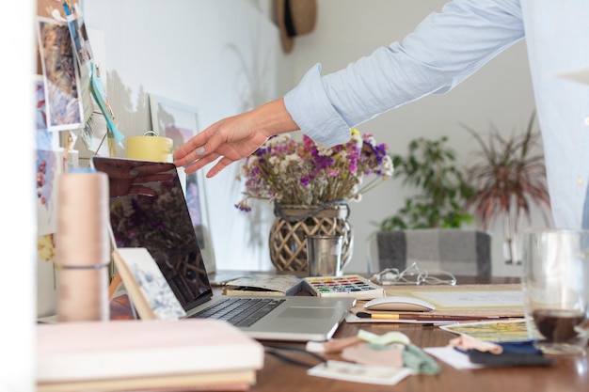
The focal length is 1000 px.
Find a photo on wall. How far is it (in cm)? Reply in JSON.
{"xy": [59, 76], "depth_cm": 124.3}
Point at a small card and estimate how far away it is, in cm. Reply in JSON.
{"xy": [359, 372], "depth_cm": 97.1}
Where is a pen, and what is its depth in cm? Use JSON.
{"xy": [421, 316], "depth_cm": 127.3}
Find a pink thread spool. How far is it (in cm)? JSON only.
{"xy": [82, 246], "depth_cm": 99.2}
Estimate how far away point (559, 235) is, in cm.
103.6
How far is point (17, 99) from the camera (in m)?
0.838
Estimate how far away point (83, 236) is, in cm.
99.2
